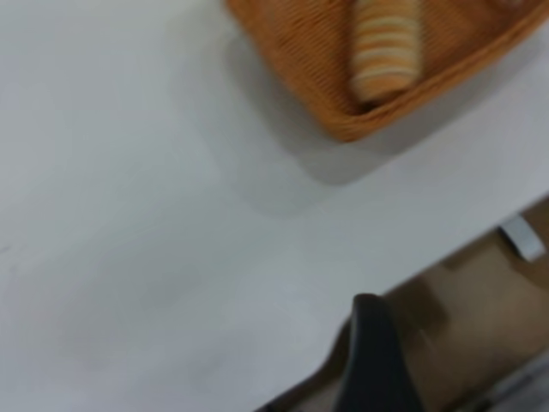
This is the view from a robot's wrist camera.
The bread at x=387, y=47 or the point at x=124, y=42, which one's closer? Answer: The bread at x=387, y=47
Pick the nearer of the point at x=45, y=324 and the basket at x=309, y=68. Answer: The point at x=45, y=324
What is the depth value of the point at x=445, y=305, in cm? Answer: 94.7 cm
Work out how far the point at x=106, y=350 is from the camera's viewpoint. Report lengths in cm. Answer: 43.2 cm
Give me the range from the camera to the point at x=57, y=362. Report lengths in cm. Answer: 42.8 cm
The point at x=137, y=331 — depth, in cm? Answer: 43.8 cm
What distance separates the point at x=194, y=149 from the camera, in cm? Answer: 50.2 cm
